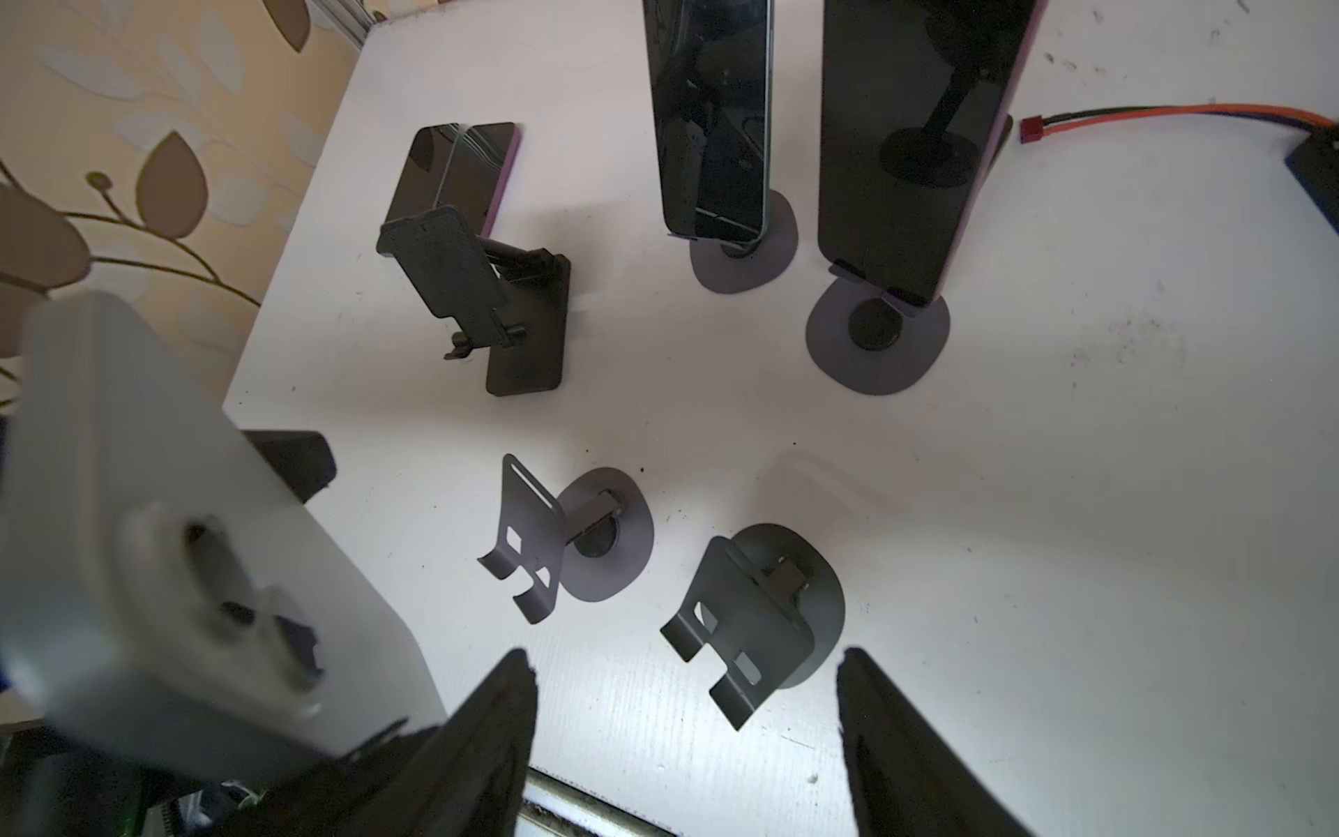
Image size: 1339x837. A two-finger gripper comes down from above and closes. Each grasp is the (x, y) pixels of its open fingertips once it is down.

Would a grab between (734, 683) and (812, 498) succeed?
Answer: No

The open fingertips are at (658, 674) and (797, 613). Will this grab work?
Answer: No

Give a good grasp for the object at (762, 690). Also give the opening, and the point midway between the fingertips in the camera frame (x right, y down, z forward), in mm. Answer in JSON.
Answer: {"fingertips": [[672, 582], [786, 717]], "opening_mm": 77, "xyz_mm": [23, 109, 232]}

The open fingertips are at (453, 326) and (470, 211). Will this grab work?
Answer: Yes

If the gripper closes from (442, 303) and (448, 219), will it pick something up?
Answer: Yes

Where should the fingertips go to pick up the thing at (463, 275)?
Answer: [[400, 276], [497, 246]]

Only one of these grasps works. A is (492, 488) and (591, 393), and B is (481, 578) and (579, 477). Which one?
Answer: B

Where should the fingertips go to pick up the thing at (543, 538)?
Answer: [[483, 531], [602, 552]]

